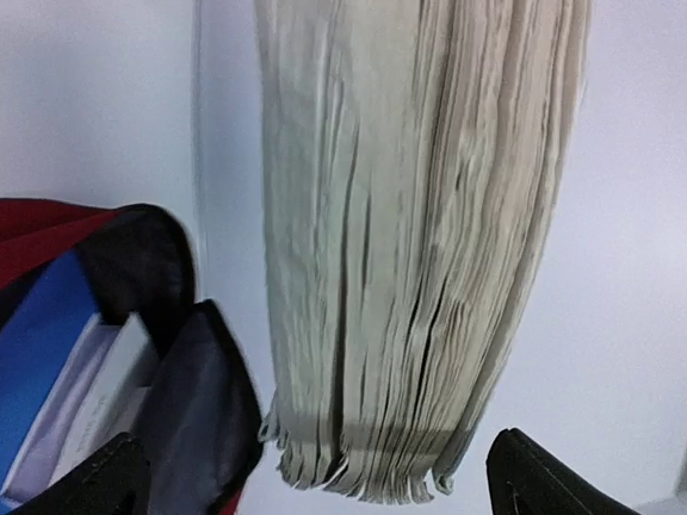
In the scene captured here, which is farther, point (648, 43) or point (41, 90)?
point (648, 43)

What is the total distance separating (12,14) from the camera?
188 mm

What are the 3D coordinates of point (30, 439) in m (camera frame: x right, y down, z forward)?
(-0.200, 0.119, 0.193)

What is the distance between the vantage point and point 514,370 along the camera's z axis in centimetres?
60.4

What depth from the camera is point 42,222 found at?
0.681 ft

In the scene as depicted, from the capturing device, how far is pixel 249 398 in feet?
1.064

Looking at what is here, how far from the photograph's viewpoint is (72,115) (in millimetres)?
276

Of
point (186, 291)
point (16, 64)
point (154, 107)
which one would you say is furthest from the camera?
point (154, 107)

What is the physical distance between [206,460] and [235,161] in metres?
0.429

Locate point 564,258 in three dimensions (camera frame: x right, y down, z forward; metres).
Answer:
(0.342, 0.002, 0.574)

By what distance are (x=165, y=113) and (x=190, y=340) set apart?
29.4cm

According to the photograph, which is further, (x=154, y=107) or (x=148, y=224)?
(x=154, y=107)

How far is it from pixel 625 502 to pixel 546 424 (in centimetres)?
34.2

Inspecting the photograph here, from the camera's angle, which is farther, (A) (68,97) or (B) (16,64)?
(A) (68,97)

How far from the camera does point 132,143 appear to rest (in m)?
0.377

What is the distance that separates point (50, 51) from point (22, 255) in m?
0.203

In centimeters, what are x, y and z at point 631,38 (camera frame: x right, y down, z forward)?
(48.8, -36.1, 50.5)

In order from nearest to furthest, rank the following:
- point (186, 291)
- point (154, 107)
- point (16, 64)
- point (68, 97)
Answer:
point (16, 64), point (68, 97), point (186, 291), point (154, 107)

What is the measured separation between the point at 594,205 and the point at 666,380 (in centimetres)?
38.1

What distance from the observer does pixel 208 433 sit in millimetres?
285

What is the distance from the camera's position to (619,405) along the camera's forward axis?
23.64 inches

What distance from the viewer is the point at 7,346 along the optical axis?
7.37 inches

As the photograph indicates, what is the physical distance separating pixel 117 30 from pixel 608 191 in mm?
694
